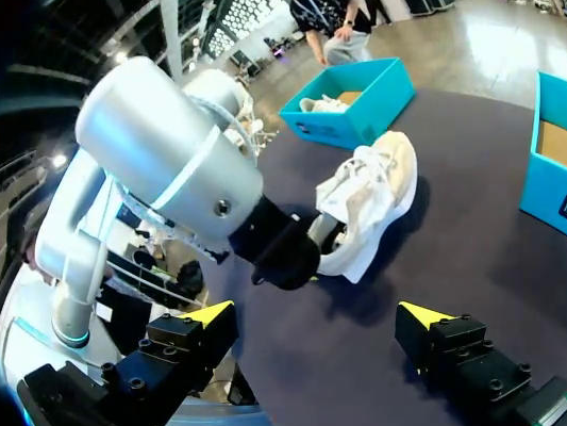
(1) Identify the one closer to the camera: the spot at 282,325 or the spot at 156,92.
Solution: Of the spot at 282,325 and the spot at 156,92, the camera is closer to the spot at 156,92.
(2) does the spot at 388,296 sit closer to the lens than the spot at 454,267 does
True or false?
Solution: false
(3) I want to know how far the spot at 503,283 is from the camera. A rough figure will do.
Solution: From where the picture was taken, the spot at 503,283 is about 203 mm away.
(4) Of the spot at 162,276 and the spot at 371,99, which is a longer way from the camera?
Solution: Out of the spot at 162,276 and the spot at 371,99, the one further from the camera is the spot at 162,276.
